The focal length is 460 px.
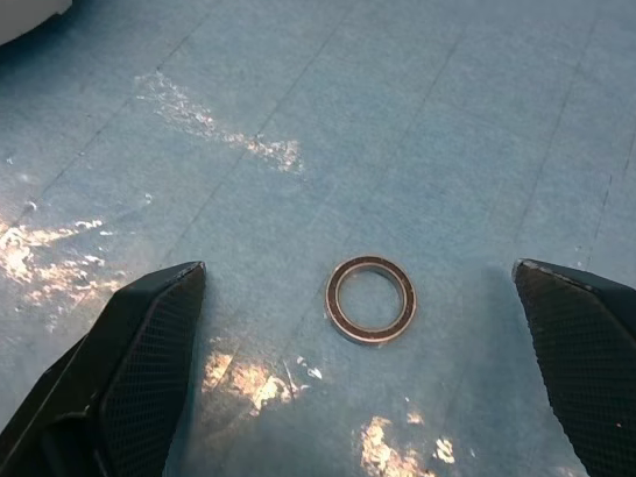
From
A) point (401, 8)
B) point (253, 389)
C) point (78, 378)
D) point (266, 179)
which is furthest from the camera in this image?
point (401, 8)

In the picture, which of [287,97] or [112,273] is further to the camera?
[287,97]

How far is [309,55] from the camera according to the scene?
0.147m

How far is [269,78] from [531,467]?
0.399 ft

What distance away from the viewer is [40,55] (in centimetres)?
13.5

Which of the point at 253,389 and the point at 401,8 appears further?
the point at 401,8

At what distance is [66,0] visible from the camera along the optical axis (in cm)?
12.8

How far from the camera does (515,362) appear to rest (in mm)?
106

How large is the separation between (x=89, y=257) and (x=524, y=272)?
3.85 inches

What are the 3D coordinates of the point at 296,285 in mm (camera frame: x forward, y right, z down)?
(111, -5, 11)

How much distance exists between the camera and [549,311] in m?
0.090

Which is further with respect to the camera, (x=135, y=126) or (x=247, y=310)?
(x=135, y=126)

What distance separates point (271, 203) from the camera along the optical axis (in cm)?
12.1

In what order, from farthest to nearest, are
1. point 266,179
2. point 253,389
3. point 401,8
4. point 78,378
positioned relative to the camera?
point 401,8, point 266,179, point 253,389, point 78,378

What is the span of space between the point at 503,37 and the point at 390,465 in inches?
5.64

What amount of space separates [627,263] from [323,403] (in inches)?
3.46

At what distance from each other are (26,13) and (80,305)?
8.1cm

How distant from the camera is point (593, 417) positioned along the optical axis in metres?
0.077

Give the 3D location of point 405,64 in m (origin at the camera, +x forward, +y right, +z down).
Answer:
(0.150, 0.029, -0.057)

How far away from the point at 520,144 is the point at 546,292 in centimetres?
6.3

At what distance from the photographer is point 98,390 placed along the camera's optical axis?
6.1 cm

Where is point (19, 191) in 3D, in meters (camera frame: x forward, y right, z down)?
(0.115, -0.077, -0.012)

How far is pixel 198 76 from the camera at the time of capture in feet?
0.454
